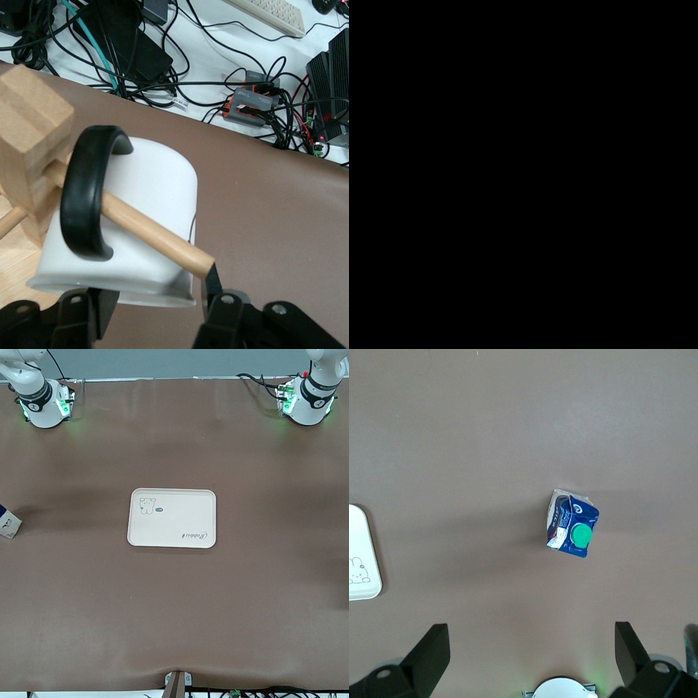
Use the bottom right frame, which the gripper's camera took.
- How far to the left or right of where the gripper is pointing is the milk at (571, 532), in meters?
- Roughly 0.044 m to the right for the milk at (571, 532).
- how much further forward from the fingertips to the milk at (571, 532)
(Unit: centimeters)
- Roughly 25.7 cm ahead of the tips.
